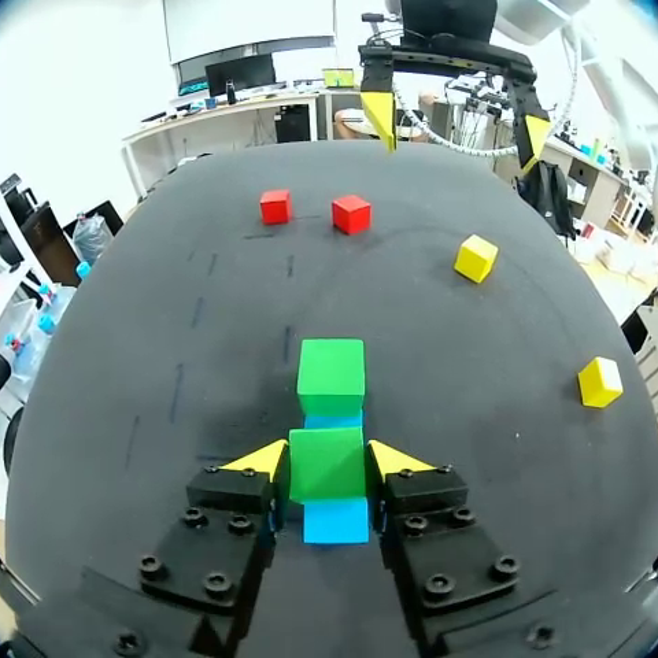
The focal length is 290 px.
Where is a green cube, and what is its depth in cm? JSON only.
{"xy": [331, 387], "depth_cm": 12.8}
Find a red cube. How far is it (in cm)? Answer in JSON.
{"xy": [351, 213], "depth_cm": 27.7}
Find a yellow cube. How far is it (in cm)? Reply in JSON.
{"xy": [476, 254], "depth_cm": 23.2}
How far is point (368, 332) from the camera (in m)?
0.22
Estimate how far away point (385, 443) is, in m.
0.17
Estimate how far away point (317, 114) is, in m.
1.87
